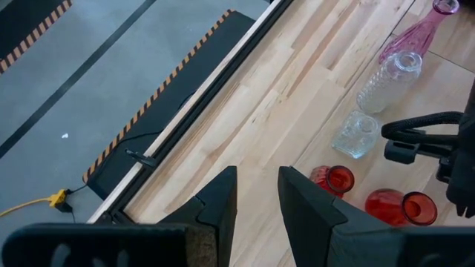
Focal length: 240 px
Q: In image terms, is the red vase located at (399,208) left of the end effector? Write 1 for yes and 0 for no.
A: 0
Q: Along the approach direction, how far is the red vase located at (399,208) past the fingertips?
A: Roughly 0.170 meters
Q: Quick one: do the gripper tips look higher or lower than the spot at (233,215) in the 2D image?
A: Higher
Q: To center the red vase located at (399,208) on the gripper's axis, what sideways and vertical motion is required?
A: Right 0.204 meters / down 0.145 meters
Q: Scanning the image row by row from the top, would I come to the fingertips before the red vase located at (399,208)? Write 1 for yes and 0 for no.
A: 1
